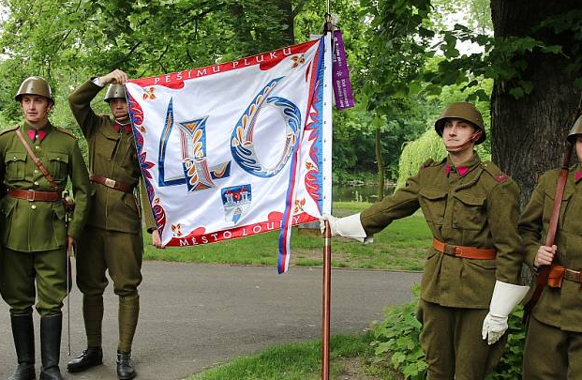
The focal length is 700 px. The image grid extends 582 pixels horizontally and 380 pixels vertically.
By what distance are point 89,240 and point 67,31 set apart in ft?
14.2

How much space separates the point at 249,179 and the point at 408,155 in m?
20.5

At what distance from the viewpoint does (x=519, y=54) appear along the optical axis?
18.7 ft

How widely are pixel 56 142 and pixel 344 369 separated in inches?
119

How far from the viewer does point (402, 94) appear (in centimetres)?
671

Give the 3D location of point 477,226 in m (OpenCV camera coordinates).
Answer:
(1.04, 0.20, 3.96)

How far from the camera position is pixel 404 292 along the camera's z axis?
9957 mm

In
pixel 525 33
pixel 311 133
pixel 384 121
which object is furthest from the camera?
pixel 384 121

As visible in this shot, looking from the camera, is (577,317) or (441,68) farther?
(441,68)

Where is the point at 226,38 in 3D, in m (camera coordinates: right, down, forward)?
(-0.89, -2.08, 9.70)

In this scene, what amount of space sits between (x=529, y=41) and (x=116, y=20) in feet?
14.8

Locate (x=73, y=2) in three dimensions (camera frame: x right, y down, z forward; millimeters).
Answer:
(-2836, -2445, 9102)

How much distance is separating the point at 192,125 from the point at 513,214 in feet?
8.27

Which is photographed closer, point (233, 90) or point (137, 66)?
point (233, 90)

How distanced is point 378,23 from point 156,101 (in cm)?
275

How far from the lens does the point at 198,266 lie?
440 inches

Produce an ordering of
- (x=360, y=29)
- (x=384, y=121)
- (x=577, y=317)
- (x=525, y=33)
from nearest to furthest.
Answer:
1. (x=577, y=317)
2. (x=525, y=33)
3. (x=384, y=121)
4. (x=360, y=29)

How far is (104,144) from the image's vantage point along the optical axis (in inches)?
227

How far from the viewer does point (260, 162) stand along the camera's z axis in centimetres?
502

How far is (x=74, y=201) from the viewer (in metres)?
5.57

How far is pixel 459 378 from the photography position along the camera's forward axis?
4048 millimetres

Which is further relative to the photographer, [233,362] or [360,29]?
[360,29]

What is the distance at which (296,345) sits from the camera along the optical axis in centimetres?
644
